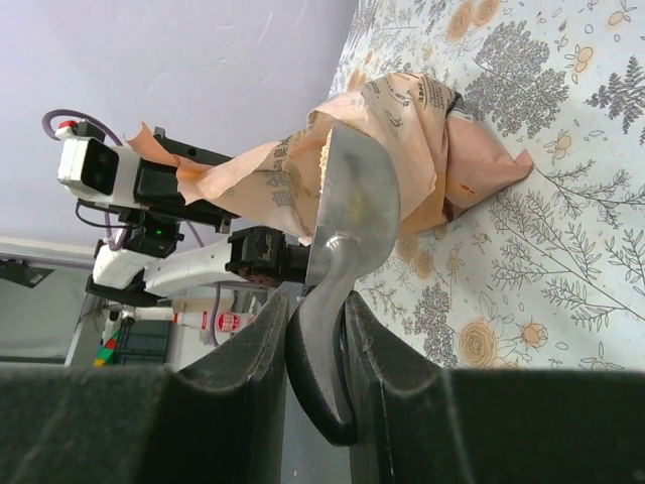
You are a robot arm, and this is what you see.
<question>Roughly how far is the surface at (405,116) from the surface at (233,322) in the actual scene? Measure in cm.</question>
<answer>85.4 cm</answer>
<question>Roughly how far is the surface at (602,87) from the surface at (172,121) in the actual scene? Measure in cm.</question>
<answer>74.3 cm</answer>
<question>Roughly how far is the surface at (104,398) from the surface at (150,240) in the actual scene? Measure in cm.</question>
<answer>48.3 cm</answer>
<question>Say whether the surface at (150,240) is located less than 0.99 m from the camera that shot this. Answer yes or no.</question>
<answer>Yes</answer>
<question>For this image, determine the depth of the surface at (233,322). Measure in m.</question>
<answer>1.036 m</answer>
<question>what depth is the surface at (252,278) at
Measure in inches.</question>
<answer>23.7 in</answer>
